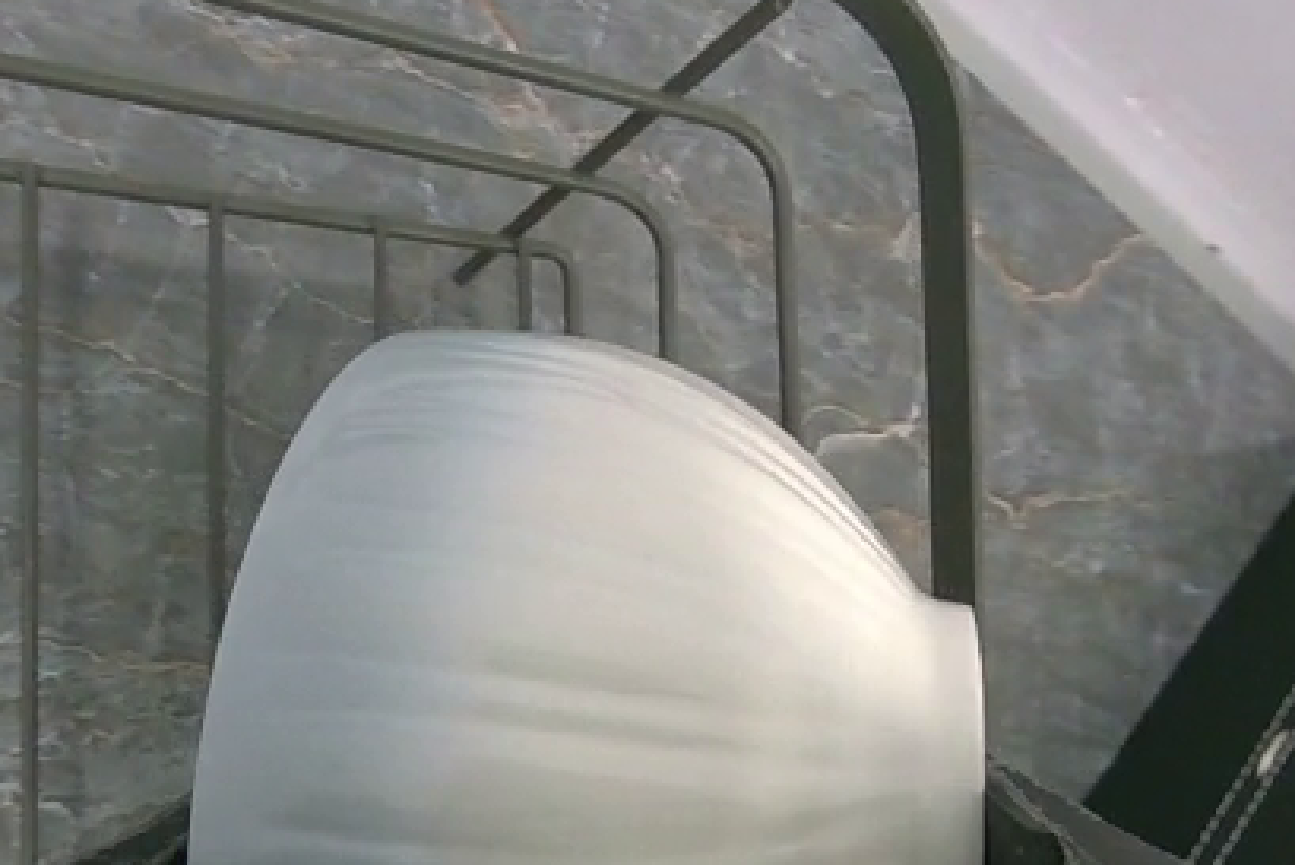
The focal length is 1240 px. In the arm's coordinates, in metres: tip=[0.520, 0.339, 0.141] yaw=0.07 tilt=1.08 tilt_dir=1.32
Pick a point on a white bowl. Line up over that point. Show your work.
White bowl: at (581, 739)
Going straight down, the gripper lands at: (624, 755)
Offset right in the image ≈ -0.027 m
Offset up in the image ≈ 0.002 m
Image right, in the arm's axes = (cos(yaw), sin(yaw)) = (cos(0.07), sin(0.07)) = (0.998, 0.070)
Image up, in the arm's axes = (-sin(yaw), cos(yaw)) = (-0.070, 0.998)
Move = offset right × image right + offset up × image up = -0.027 × (0.998, 0.070) + 0.002 × (-0.070, 0.998) = (-0.027, 0.000) m
New position = tip + move = (0.520, 0.339) + (-0.027, 0.000) = (0.493, 0.339) m
Distance to move = √((-0.027)² + 0.000²) = 0.027 m
Lined up to begin with (within 0.02 m)? 0.027 ≥ 0.02, so no
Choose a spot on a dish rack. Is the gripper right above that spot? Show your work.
Dish rack: at (938, 299)
Going straight down, the gripper lands at: (624, 755)
Offset right in the image ≈ 0.058 m
Offset up in the image ≈ 0.069 m
Image right, in the arm's axes = (cos(yaw), sin(yaw)) = (cos(0.07), sin(0.07)) = (0.998, 0.070)
Image up, in the arm's axes = (-sin(yaw), cos(yaw)) = (-0.070, 0.998)
Move = offset right × image right + offset up × image up = 0.058 × (0.998, 0.070) + 0.069 × (-0.070, 0.998) = (0.053, 0.073) m
New position = tip + move = (0.520, 0.339) + (0.053, 0.073) = (0.573, 0.412) m
Distance to move = √(0.053² + 0.073²) = 0.090 m
Lined up (within 0.02 m)? 0.090 ≥ 0.02, so no
